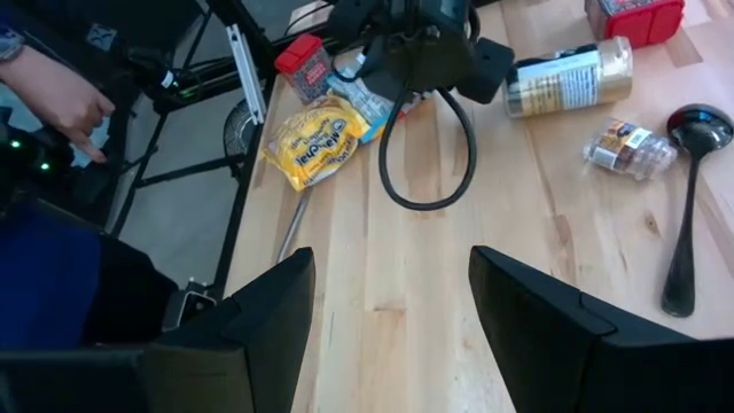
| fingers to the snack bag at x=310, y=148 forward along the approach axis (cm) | 35.6 |
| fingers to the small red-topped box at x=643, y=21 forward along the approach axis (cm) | 31.5 |
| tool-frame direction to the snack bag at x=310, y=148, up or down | down |
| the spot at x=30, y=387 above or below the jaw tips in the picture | below |
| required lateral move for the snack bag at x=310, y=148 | left |
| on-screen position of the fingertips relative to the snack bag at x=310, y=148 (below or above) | below |
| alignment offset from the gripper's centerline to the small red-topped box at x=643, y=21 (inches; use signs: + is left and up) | -10.5, 3.8 |
